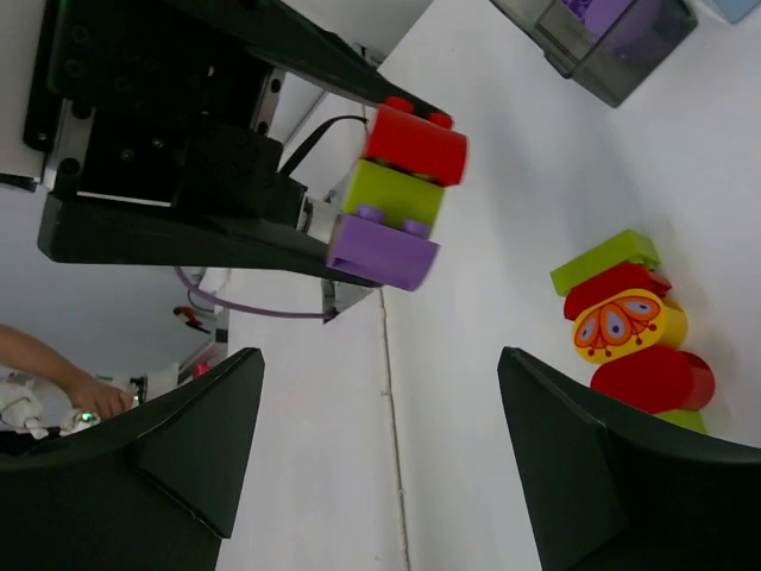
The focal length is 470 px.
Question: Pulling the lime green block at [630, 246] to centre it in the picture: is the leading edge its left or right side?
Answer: left

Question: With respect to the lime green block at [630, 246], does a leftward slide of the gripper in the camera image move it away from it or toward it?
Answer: away from it

